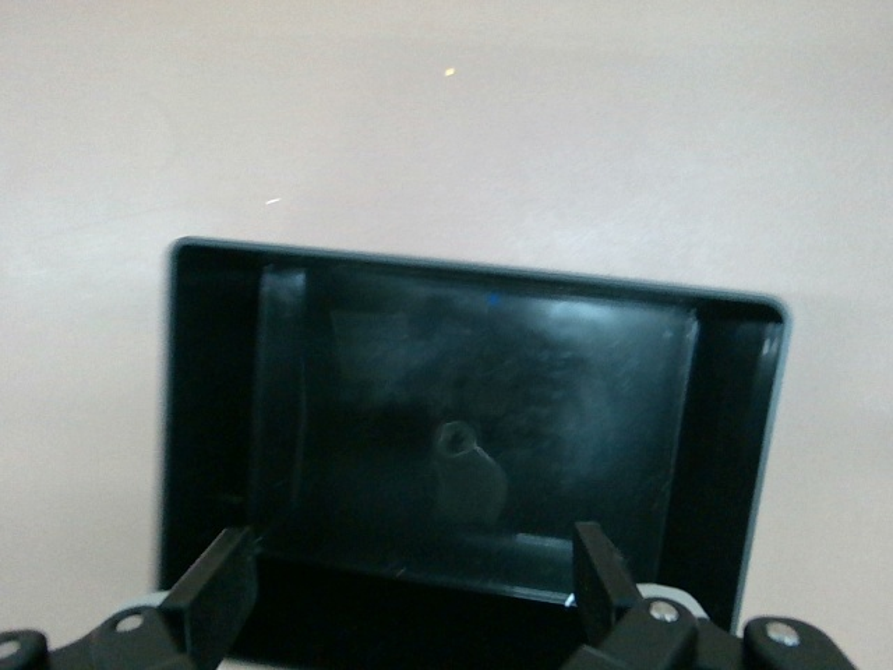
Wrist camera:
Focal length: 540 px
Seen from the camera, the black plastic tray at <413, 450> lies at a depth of 0.392 m.
